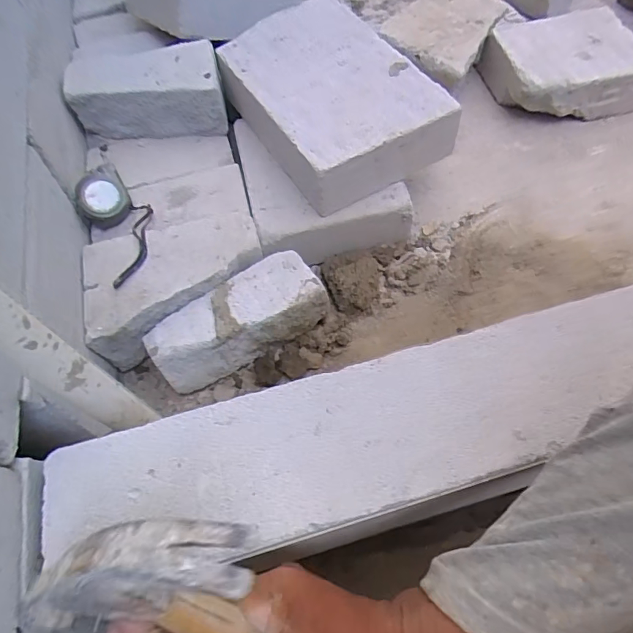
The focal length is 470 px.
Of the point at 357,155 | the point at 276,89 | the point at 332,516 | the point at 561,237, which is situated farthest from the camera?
the point at 561,237

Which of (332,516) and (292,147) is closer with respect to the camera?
(332,516)

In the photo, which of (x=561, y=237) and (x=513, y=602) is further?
(x=561, y=237)

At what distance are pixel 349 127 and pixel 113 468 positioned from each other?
1.427 feet

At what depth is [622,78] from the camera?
687 millimetres

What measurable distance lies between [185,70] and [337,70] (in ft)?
0.674

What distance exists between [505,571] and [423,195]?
1.816ft

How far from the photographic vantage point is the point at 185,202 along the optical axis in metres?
0.601

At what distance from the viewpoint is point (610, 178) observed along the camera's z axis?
0.687m

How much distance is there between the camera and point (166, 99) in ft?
2.062

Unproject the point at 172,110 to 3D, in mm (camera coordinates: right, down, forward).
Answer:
(-197, -282, 647)

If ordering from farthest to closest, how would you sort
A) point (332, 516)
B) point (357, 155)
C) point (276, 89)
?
point (276, 89)
point (357, 155)
point (332, 516)

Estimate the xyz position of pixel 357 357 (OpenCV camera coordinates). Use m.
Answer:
(0.050, 0.050, 0.573)

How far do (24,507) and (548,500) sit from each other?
1.054 feet

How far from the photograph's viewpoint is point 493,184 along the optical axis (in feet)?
2.271

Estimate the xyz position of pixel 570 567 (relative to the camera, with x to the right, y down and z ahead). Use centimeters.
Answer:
(12.1, 12.0, 22.6)

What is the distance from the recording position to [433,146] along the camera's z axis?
0.579m

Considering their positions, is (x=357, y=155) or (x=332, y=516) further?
(x=357, y=155)

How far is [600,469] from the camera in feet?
0.771

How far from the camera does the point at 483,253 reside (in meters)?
0.637

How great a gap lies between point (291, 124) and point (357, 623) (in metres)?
0.493

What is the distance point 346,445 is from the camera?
312 mm

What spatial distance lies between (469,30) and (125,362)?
726mm
